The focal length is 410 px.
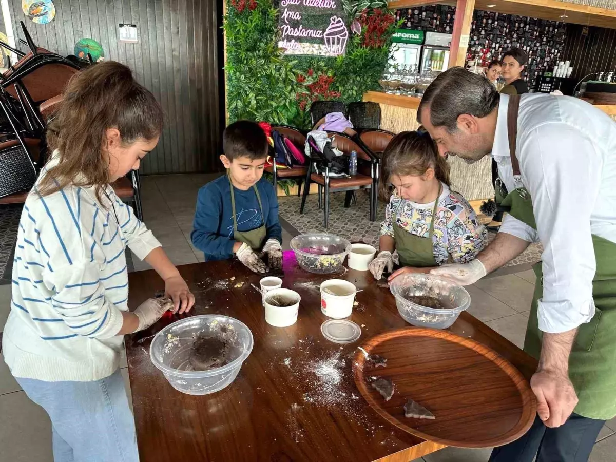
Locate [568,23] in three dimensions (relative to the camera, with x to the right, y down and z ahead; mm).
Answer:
(4459, -3554, 7082)

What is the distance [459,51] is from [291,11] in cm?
204

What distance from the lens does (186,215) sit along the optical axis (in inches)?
181

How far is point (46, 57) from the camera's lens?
311 centimetres

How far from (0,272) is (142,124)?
2.94 m

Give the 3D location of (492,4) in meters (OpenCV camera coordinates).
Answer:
(1.87, -2.30, 4.20)

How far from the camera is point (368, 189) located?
5582mm

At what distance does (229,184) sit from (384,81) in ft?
13.8

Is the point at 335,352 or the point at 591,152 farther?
the point at 335,352

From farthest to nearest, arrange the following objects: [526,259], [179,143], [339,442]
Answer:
[179,143], [526,259], [339,442]

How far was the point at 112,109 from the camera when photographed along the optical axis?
0.98 meters

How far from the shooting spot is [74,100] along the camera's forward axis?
3.16 feet

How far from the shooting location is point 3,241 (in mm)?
3764

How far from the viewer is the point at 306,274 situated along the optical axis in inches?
61.4

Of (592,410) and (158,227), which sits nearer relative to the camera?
(592,410)

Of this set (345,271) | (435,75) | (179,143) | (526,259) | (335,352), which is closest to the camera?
(335,352)

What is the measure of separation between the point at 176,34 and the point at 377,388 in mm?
5844

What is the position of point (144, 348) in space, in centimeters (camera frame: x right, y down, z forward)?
(-44, 31, 111)

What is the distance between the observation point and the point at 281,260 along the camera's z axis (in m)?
1.64

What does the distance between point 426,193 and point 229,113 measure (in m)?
3.77

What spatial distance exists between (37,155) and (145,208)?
1.38m

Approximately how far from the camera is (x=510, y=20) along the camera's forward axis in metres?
6.73

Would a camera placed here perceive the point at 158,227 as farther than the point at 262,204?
Yes
